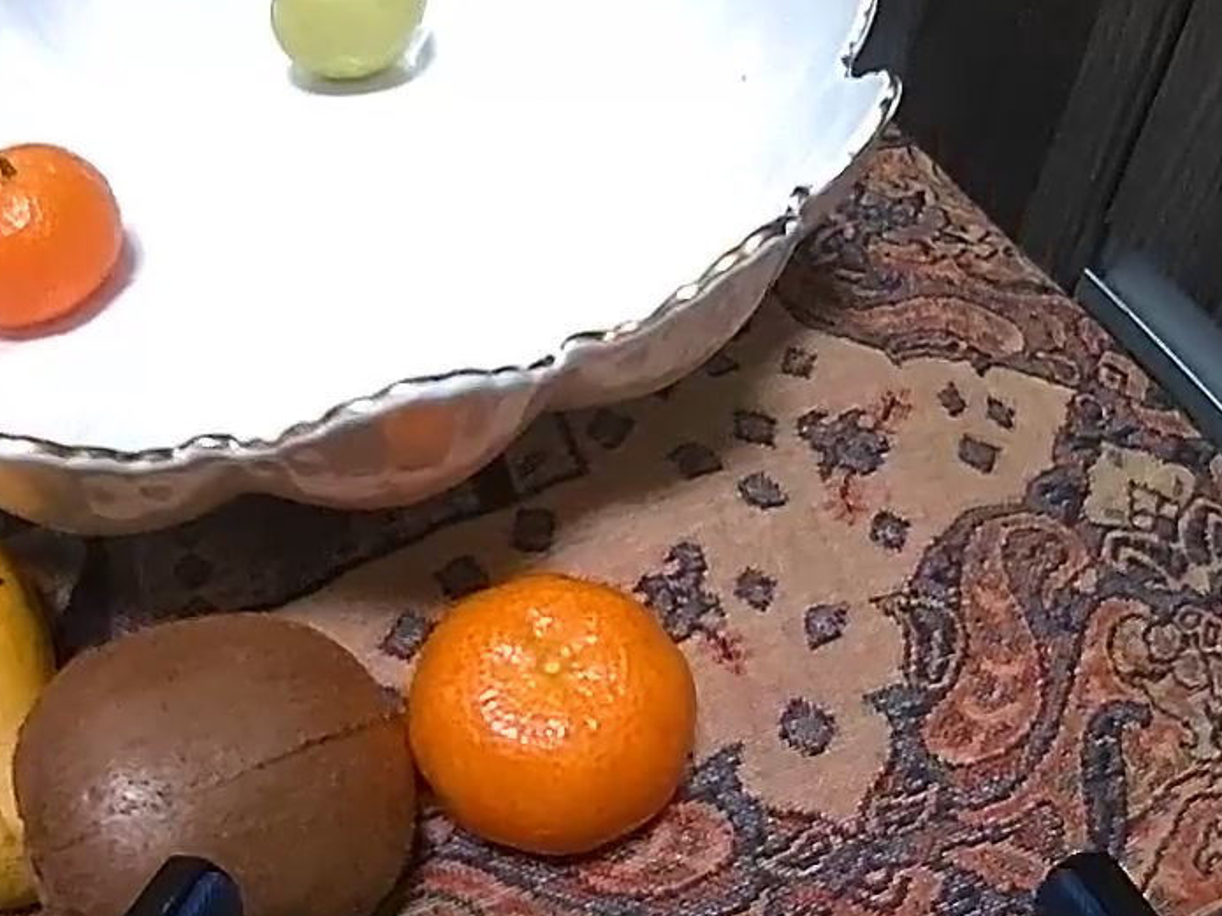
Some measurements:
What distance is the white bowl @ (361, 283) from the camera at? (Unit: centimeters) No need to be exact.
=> Approximately 25 cm.
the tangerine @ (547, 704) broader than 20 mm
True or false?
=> True.
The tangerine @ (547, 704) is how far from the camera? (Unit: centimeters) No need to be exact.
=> Approximately 16 cm.
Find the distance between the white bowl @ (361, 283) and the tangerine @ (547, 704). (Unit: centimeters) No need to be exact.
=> Approximately 14 cm.
